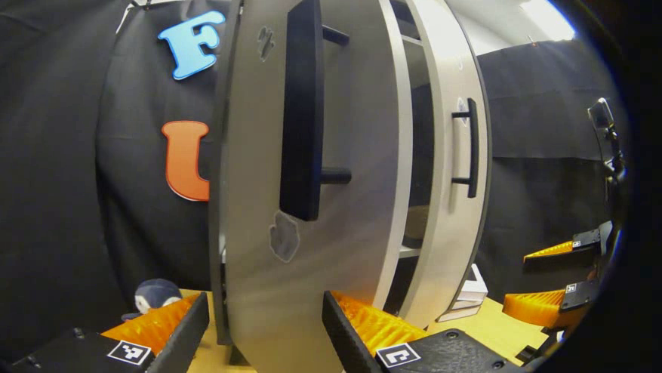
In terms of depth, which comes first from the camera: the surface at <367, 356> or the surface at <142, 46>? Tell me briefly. The nearer one is the surface at <367, 356>.
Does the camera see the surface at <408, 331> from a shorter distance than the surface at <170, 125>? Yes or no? yes
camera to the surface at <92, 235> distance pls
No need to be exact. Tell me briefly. Maybe 18 inches.
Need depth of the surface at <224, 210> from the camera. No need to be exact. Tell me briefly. Somewhere near 12 inches.
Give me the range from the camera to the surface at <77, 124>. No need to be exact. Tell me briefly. Looks like 15 inches.
